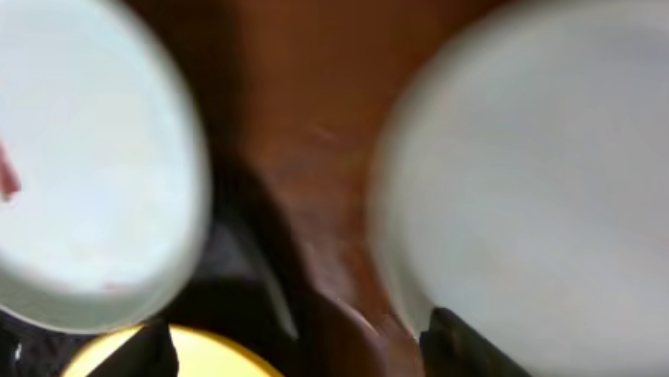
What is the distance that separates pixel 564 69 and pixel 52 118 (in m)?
0.253

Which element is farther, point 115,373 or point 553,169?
point 553,169

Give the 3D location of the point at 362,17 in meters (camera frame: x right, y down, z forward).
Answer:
(0.013, -0.081, 0.236)

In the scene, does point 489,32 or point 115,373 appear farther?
point 489,32

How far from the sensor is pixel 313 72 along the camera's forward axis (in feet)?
0.794

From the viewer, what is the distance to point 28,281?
26.7 centimetres

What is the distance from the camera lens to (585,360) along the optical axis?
240 millimetres

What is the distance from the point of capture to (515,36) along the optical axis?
228 mm

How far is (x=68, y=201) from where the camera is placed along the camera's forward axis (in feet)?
0.848

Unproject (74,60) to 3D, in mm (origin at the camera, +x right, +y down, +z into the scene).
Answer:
(-135, -66, 243)

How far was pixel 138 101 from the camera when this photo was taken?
242mm

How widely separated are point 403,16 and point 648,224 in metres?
0.142

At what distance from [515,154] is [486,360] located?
0.173 metres

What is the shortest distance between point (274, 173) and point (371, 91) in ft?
0.206

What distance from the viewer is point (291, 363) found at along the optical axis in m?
0.256

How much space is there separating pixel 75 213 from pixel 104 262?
0.102ft

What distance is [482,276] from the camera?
241 millimetres

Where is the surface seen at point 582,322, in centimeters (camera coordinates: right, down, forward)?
(11.2, 6.1, 23.8)

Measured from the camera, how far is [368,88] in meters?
0.240

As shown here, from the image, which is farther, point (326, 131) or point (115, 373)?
point (326, 131)

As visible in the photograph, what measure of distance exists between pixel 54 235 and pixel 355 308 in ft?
0.558
